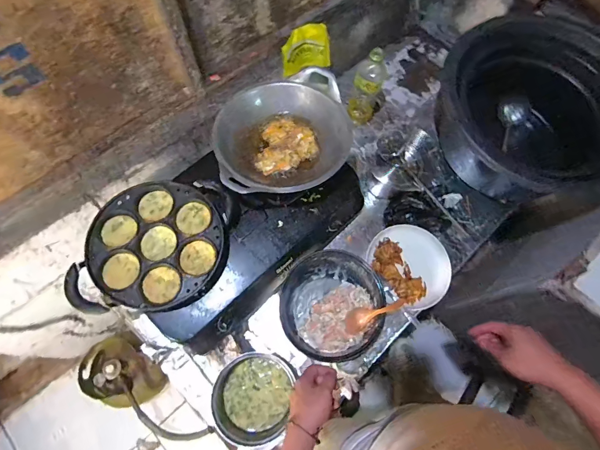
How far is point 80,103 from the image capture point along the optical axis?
28.53 inches

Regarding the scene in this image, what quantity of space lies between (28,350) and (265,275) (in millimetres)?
910

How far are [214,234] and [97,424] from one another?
1.155 m

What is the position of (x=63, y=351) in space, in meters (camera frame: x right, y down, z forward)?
(-0.873, 0.469, 1.285)

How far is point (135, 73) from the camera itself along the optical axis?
2.468 ft

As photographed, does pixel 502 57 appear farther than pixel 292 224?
Yes

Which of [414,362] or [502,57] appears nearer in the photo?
[502,57]

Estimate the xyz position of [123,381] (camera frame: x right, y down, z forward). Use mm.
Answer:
(-586, 521, 1149)

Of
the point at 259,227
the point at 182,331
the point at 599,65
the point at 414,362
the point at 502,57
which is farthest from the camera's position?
the point at 414,362

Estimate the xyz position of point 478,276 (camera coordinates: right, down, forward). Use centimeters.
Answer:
(84.1, 24.3, 157.5)

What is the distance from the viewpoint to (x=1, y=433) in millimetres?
1337

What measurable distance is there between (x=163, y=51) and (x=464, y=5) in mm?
1029

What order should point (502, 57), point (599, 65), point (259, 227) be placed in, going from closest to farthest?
point (259, 227), point (599, 65), point (502, 57)

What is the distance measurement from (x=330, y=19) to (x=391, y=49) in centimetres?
27.8

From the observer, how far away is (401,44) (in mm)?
1170

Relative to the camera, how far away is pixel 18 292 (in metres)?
0.904

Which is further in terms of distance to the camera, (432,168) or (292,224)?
(432,168)

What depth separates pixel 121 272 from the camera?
0.724 m

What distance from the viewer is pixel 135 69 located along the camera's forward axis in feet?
2.446

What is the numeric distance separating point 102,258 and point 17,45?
40.3 centimetres

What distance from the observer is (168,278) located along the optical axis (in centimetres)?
72.4

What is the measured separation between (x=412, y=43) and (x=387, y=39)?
95 millimetres

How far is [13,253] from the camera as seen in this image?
2.526 feet
